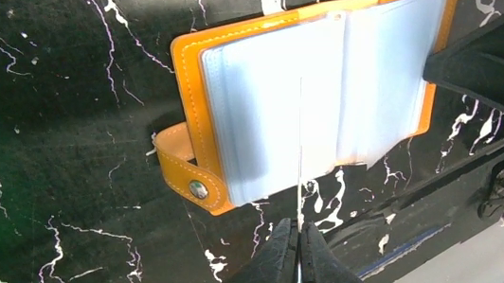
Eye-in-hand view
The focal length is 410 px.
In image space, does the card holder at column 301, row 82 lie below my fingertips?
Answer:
No.
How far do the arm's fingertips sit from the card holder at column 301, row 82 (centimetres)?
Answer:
Roughly 8.1 cm.
